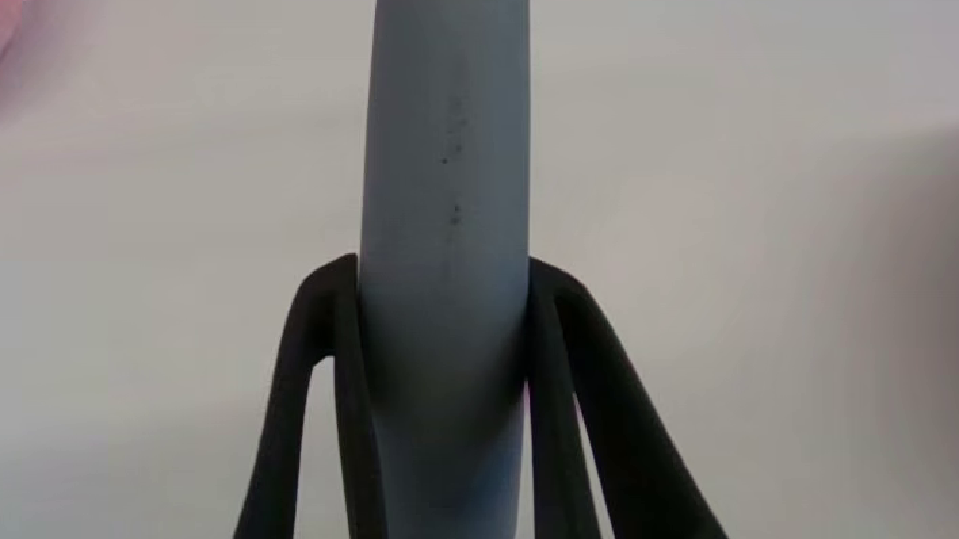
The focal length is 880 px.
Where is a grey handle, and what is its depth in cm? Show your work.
Position in the image: (450, 80)
Endpoints: (361, 283), (527, 286)
Size in pixels = √((527 − 361)² + (286 − 283)²) = 166 px
Real size ≈ 2.2 cm
Depth = focal length × real size / size in pixels = 880 × 2.2 / 166 = 11.7 cm
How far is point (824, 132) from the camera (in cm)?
27.7
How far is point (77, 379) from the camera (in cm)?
27.1
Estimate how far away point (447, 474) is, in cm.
12.2
